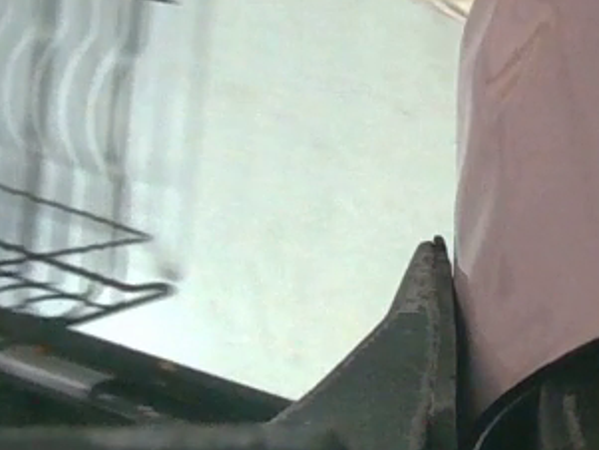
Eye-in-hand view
Prompt: Tell me which of the spot at pixel (488, 287) and the spot at pixel (245, 331) is more distant from the lens. Use a full sentence.
Response: Between the spot at pixel (488, 287) and the spot at pixel (245, 331), the more distant from the lens is the spot at pixel (245, 331).

Prompt: Given 200 mm, is the spot at pixel (542, 247) nearer the camera than that?
Response: Yes

Prompt: distance from the spot at pixel (498, 114) to the spot at pixel (345, 72), in millimetres? Use a full sentence.
Response: As the crow flies, the spot at pixel (498, 114) to the spot at pixel (345, 72) is 353 mm.

